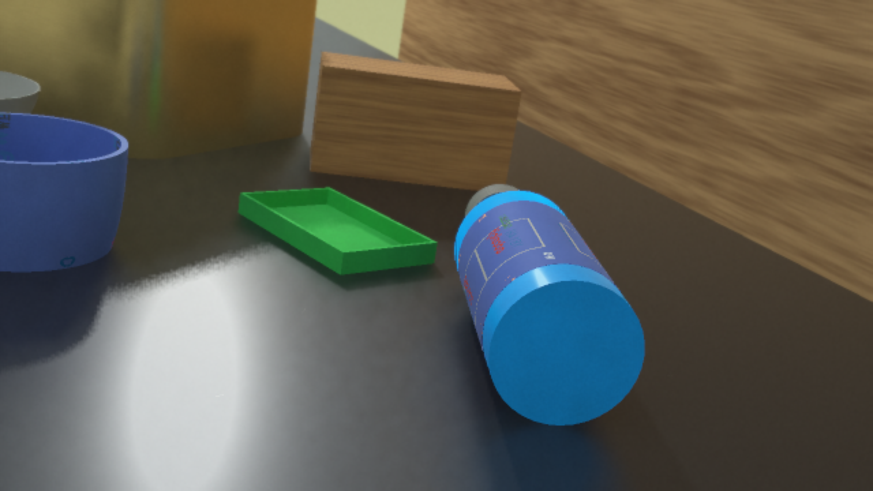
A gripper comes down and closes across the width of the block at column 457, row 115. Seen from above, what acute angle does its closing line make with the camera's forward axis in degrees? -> 7°.
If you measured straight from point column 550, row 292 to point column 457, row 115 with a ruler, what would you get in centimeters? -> 28.5cm.
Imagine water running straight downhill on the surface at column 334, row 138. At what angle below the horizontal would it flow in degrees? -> 90°.
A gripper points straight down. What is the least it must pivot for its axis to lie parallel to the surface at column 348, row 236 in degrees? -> 90°.
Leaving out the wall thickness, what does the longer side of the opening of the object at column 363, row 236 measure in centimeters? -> 8.2cm.
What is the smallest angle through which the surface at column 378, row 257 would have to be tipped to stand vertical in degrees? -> 1°.
